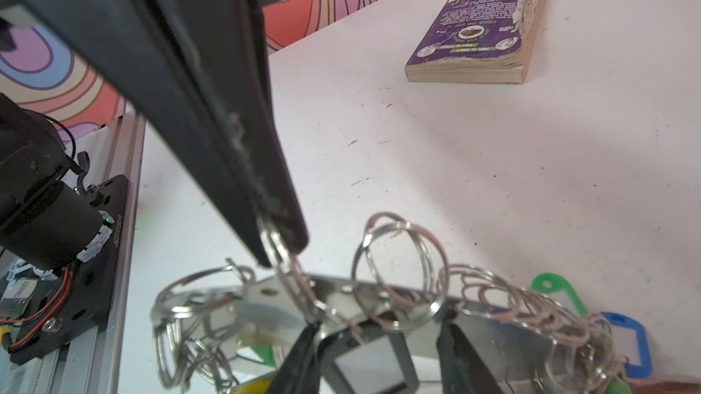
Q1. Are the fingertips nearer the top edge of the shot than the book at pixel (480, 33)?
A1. no

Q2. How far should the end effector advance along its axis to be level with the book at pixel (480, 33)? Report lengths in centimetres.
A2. 33.7 cm

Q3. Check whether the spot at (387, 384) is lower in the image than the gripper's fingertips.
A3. yes

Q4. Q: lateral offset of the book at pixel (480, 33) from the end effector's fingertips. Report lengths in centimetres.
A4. right 12.5 cm

